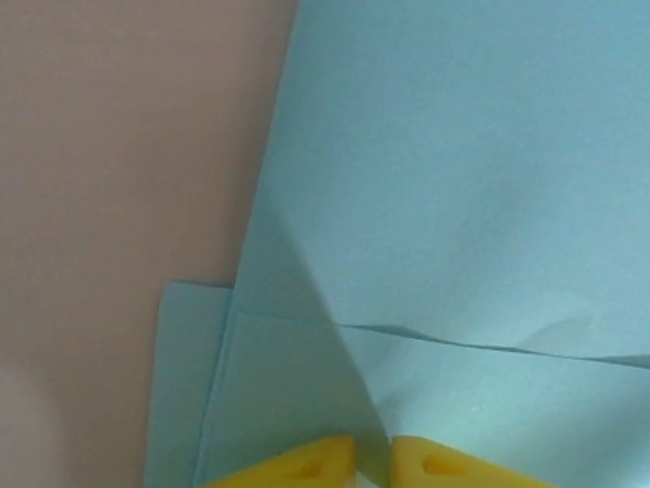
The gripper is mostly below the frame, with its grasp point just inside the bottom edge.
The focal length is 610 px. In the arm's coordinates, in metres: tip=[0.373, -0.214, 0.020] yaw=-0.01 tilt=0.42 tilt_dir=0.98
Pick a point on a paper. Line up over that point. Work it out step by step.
Paper: pixel (531, 105)
Where the gripper would land: (370, 464)
Error right in the image ≈ 0.025 m
Error up in the image ≈ 0.055 m
Image right, in the arm's axes = (cos(yaw), sin(yaw)) = (cos(-0.01), sin(-0.01)) = (1.000, -0.010)
Image up, in the arm's axes = (-sin(yaw), cos(yaw)) = (0.010, 1.000)
Move = error right × image right + error up × image up = 0.025 × (1.000, -0.010) + 0.055 × (0.010, 1.000) = (0.026, 0.055) m
New position = tip + move = (0.373, -0.214) + (0.026, 0.055) = (0.399, -0.159) m
Length of the move = √(0.026² + 0.055²) = 0.061 m
Lined up before moving (within 0.02 m)? 0.061 ≥ 0.02, so no
